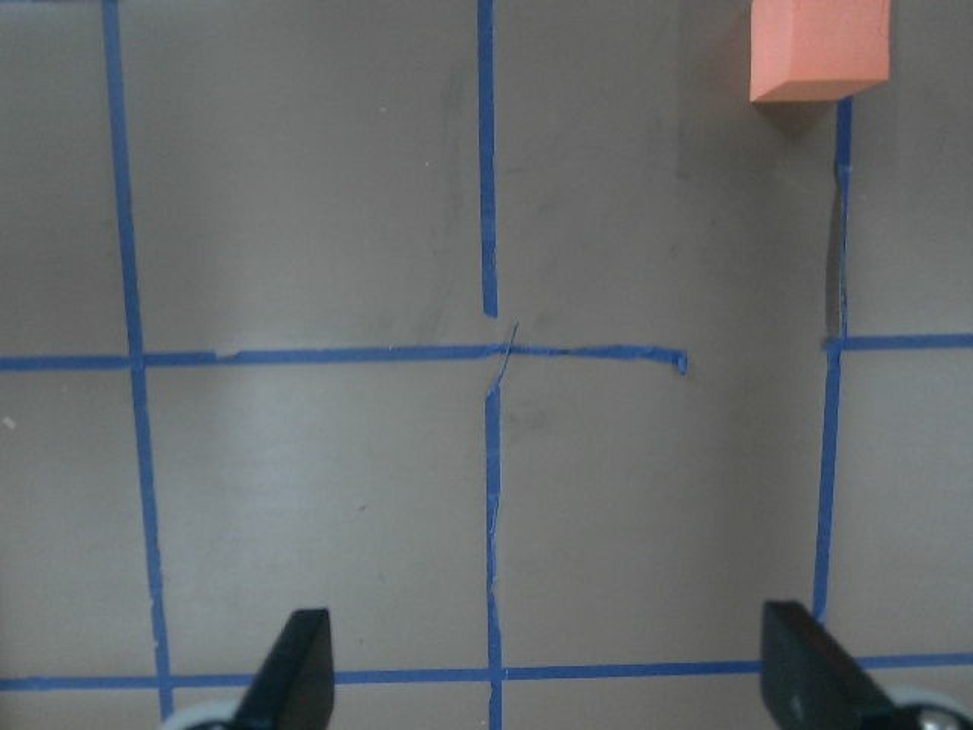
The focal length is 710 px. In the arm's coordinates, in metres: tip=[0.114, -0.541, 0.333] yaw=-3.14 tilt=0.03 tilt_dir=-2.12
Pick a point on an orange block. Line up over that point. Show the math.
Orange block: at (815, 49)
Going straight down, the gripper lands at: (503, 413)
Error right in the picture ~ 0.183 m
Error up in the picture ~ 0.218 m
Picture right, in the arm's axes = (cos(yaw), sin(yaw)) = (cos(-3.14), sin(-3.14)) = (-1.000, -0.002)
Picture up, in the arm's axes = (-sin(yaw), cos(yaw)) = (0.002, -1.000)
Move = error right * picture right + error up * picture up = 0.183 * (-1.000, -0.002) + 0.218 * (0.002, -1.000) = (-0.183, -0.218) m
Target = tip + move = (0.114, -0.541) + (-0.183, -0.218) = (-0.069, -0.759) m
Length of the move = sqrt((-0.183)**2 + (-0.218)**2) = 0.285 m
Lined up before the move (within 0.02 m)? 0.285 >= 0.02, so no
